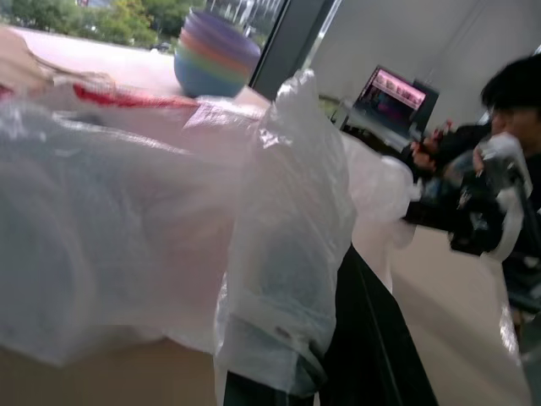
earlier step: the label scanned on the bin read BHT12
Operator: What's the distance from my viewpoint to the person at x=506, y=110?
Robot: From the lens, the person at x=506, y=110 is about 84.1cm away.
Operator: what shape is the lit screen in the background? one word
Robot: rectangular
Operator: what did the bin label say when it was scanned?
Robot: BHT12
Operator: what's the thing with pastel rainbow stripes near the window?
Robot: a stack of bowls or cups
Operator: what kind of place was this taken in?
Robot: it's an indoor room with a window that looks out on greenery.
